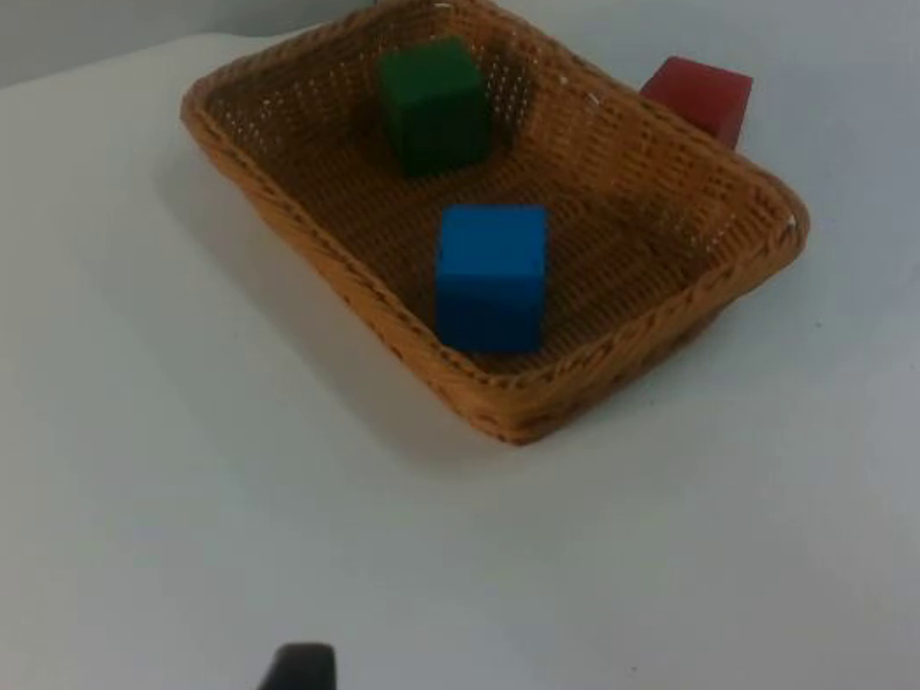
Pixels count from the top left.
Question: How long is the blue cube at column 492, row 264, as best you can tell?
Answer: 6.9 cm.

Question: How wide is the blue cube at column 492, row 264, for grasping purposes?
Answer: 4.8 cm.

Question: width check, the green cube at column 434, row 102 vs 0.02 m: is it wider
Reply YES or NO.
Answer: YES.

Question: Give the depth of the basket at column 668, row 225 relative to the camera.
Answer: 54.9 cm.

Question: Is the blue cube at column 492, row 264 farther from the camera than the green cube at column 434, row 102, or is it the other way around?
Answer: The green cube.

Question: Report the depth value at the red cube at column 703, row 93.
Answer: 57.6 cm.

